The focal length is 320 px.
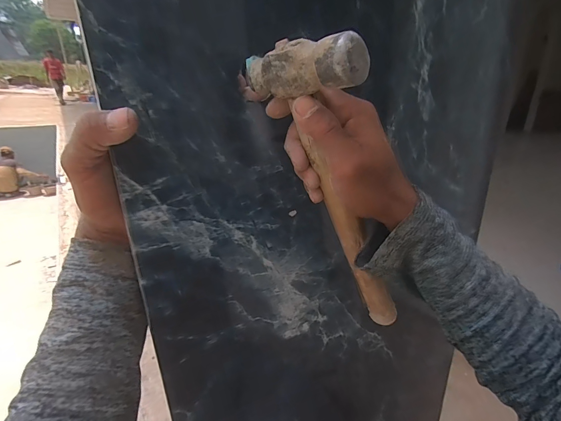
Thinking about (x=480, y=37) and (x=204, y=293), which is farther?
(x=480, y=37)

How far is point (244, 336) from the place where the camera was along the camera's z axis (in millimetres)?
350

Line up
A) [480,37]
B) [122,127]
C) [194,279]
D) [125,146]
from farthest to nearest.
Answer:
[480,37]
[194,279]
[125,146]
[122,127]

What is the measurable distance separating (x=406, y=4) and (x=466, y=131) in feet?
0.77

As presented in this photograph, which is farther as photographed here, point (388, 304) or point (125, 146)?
point (388, 304)

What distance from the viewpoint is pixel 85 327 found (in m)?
0.25

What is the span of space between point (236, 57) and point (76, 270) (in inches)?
8.05

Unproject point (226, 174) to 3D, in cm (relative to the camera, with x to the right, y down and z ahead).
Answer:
(-4.6, -3.2, 28.4)

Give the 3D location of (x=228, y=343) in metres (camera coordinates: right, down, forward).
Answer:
(-0.053, 0.140, 0.340)

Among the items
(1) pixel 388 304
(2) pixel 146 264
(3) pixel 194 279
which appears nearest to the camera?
(2) pixel 146 264

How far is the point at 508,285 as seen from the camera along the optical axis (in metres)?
0.26

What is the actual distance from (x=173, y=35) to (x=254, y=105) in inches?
3.04

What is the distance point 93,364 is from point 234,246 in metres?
0.14

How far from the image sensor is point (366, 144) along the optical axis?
0.22m

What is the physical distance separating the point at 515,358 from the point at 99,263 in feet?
1.15

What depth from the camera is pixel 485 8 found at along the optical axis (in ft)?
1.35

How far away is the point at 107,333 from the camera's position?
25.5 cm

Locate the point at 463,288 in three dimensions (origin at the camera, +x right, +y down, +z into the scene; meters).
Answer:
(0.156, 0.066, 0.255)

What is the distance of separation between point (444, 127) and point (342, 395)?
44.4 cm

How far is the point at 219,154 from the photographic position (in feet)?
0.91

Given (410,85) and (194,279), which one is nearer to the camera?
(194,279)

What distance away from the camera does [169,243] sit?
27.6cm

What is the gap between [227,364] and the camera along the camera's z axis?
350 millimetres
